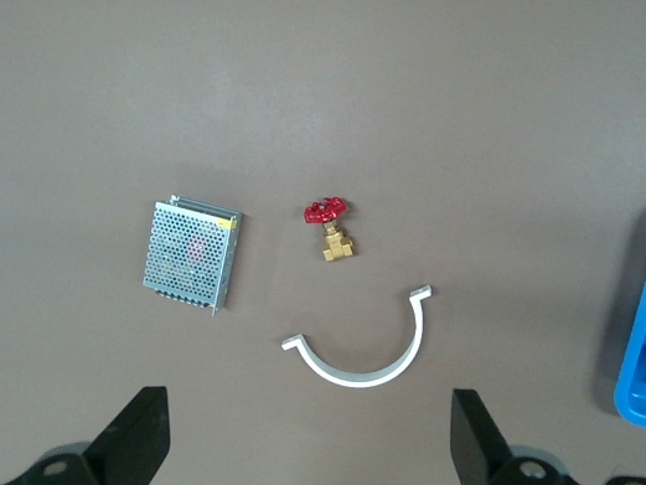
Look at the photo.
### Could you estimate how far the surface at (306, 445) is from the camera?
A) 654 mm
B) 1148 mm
A

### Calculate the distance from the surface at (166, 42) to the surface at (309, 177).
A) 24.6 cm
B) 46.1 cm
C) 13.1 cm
A

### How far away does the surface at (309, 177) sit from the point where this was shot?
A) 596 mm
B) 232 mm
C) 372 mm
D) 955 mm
A

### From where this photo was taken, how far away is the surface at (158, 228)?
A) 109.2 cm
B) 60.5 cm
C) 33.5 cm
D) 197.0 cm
B

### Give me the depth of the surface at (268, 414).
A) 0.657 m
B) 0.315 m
A

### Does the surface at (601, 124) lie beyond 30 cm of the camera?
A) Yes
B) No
A

